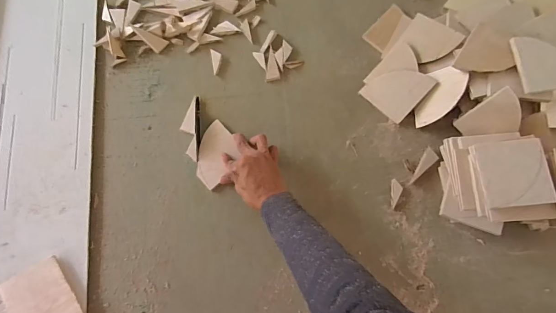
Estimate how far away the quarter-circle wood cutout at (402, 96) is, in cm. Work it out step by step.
Opposite edges: (429, 75), (389, 119)
True size ≈ 11.5 cm
Apparent size = √((429 − 389)² + (119 − 75)²) = 59 px
Focal length ≈ 340 px
Depth = focal length × true size ÷ apparent size = 340 × 11.5 ÷ 59 = 66.3 cm
